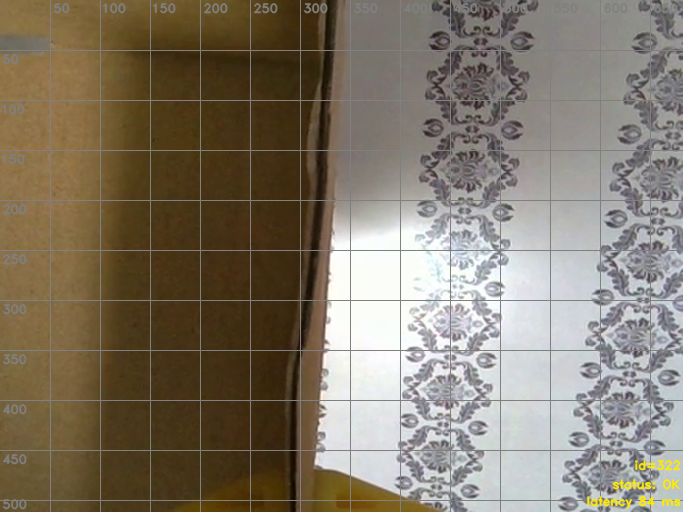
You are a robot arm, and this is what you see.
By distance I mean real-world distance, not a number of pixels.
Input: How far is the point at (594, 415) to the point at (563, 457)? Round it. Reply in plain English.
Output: The point at (594, 415) and the point at (563, 457) are 4 centimeters apart.
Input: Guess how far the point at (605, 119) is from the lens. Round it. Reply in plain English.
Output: By my estimate, the point at (605, 119) is 44 centimeters from the camera.
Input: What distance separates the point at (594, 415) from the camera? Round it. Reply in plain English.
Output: By my estimate, the point at (594, 415) is 49 centimeters from the camera.
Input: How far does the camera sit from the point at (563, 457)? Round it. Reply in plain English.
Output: The point at (563, 457) lies at roughly 50 centimeters from the camera.
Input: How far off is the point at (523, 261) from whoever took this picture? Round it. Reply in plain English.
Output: The distance between the camera and the point at (523, 261) comes out to 47 centimeters.
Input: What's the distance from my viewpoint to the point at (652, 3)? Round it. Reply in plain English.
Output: The distance between the camera and the point at (652, 3) comes out to 42 centimeters.
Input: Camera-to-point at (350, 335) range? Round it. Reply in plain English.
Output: By my estimate, the point at (350, 335) is 50 centimeters from the camera.
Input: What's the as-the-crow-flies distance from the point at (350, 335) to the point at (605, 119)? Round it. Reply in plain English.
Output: distance from the point at (350, 335) to the point at (605, 119) is roughly 24 centimeters
